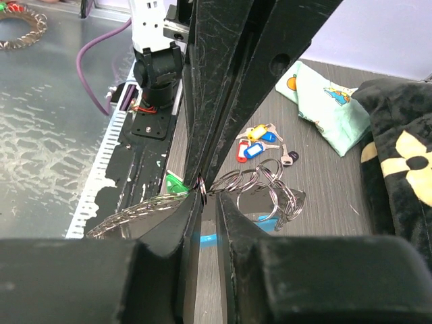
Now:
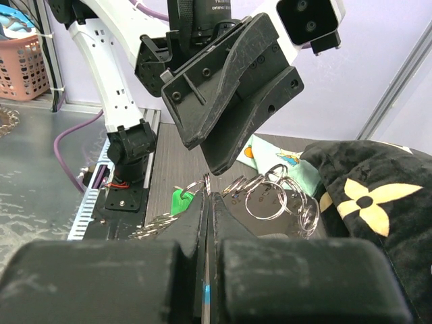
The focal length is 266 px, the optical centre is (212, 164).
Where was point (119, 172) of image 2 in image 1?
[147, 95]
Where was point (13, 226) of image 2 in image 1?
[45, 142]
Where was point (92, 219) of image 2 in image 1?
[118, 142]
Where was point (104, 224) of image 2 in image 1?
[130, 149]
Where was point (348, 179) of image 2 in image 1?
[404, 132]
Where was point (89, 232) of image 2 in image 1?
[115, 156]
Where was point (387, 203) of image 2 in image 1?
out of view
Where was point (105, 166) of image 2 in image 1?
[134, 86]
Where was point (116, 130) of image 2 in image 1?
[141, 52]
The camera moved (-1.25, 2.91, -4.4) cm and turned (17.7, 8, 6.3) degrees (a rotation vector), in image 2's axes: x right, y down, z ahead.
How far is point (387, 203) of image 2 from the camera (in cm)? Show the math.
Match in image 1: out of view, so can't triangulate
Depth by eye ≈ 45.1 cm
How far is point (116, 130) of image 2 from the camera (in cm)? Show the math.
Match in image 1: (141, 52)
Lens distortion: small
With the camera's turn undone = (141, 52) rotated by (-17.7, -8, -6.3) degrees = (99, 147)
Parallax in x = 99 - 116 = -17 px
Pixels from centre = 99 - 212 = -113 px
Depth = (focal length · move right - pixels from centre · move ahead) / parallax = (266 · (-1.25) - (-113) · (-4.4)) / (-17) = (-332.5 - 497.2) / (-17) = -829.7 / (-17) = 48.8 cm
